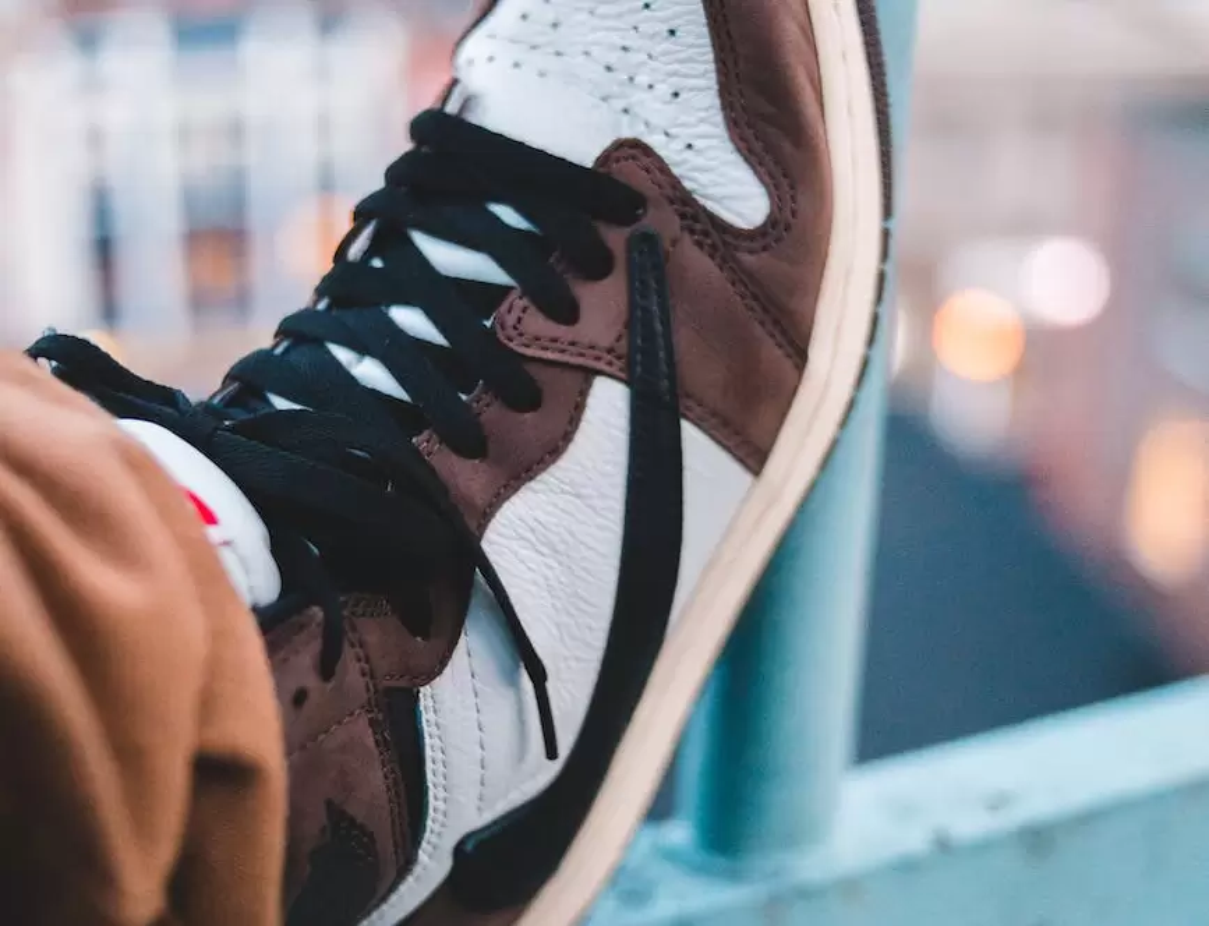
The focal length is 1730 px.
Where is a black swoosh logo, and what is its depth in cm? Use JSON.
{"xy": [632, 629], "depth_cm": 40.9}
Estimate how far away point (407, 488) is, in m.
0.372
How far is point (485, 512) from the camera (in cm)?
38.7
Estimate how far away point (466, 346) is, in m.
0.404
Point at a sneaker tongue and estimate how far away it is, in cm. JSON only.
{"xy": [218, 512], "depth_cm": 33.7}
